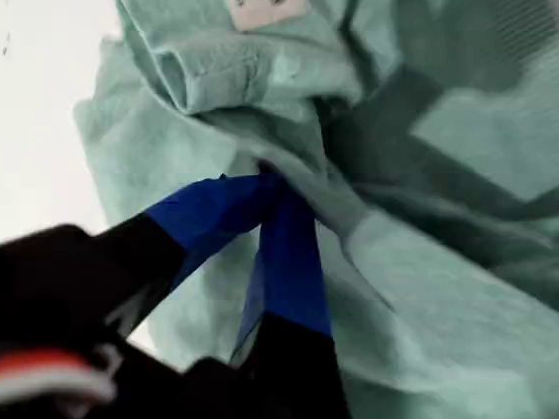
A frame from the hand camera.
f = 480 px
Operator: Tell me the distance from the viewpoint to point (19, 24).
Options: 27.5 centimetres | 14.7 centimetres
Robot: 27.5 centimetres
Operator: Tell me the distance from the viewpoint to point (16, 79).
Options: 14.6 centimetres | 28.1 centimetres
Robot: 28.1 centimetres
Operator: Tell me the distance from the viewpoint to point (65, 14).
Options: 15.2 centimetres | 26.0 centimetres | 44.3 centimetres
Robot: 26.0 centimetres
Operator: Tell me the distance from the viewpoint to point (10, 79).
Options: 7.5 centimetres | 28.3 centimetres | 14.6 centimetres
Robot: 28.3 centimetres
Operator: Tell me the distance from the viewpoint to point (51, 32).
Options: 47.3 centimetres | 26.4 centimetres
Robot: 26.4 centimetres
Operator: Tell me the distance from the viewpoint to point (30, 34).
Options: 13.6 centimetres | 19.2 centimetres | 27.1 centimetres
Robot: 27.1 centimetres
